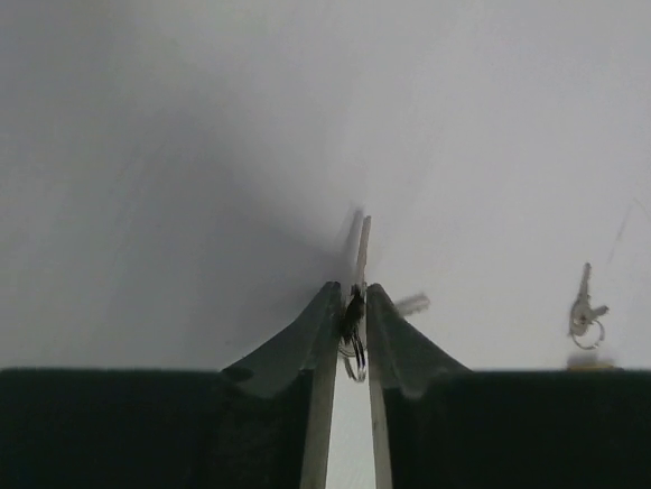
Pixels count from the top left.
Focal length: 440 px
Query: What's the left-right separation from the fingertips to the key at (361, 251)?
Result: Right 0.4 centimetres
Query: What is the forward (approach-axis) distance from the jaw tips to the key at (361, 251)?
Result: Around 1.4 centimetres
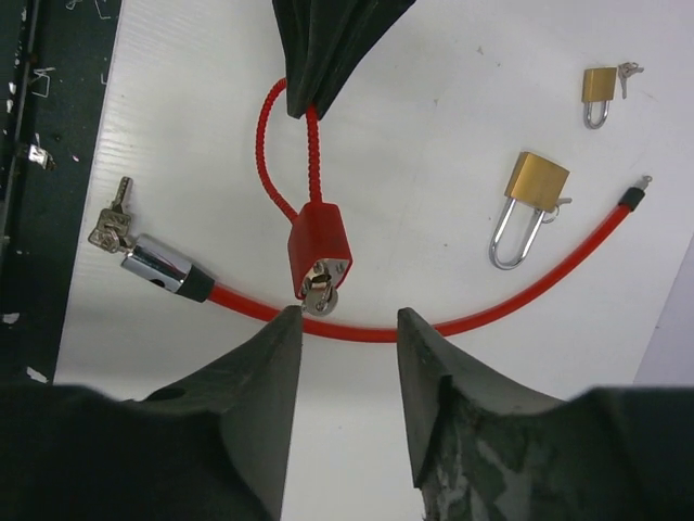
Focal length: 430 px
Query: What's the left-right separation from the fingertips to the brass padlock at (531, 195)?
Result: Right 17.6 centimetres
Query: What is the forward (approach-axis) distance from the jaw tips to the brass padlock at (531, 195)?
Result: Around 23.6 centimetres
